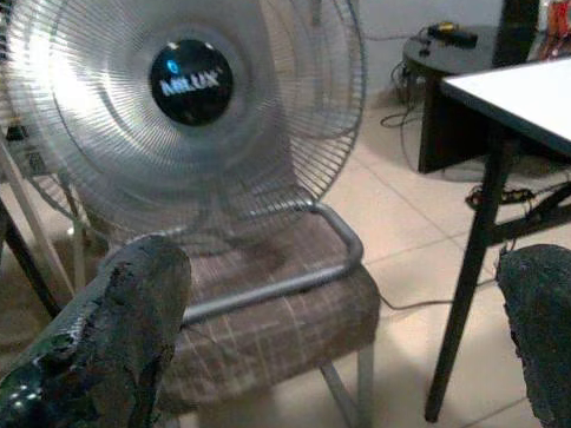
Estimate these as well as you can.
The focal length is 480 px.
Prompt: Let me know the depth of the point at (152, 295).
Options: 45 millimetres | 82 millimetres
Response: 82 millimetres

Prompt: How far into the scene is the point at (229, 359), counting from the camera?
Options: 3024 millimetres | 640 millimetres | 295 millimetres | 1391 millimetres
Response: 640 millimetres

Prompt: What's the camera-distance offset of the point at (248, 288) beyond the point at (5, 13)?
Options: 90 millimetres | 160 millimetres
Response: 160 millimetres

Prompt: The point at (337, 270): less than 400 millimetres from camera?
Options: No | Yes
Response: No

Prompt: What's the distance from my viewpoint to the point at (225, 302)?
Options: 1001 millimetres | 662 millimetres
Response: 662 millimetres

